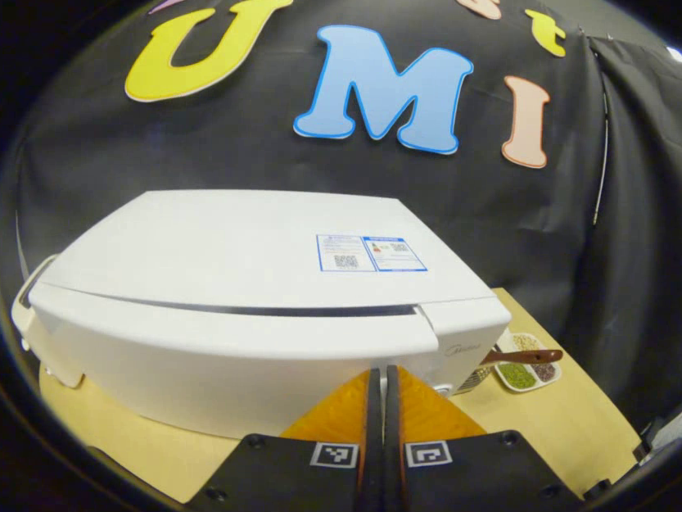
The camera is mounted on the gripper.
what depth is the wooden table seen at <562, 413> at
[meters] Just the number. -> 0.261
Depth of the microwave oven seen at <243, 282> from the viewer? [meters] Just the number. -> 0.167
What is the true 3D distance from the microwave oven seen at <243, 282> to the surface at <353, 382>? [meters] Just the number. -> 0.100
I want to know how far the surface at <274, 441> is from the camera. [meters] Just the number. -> 0.067
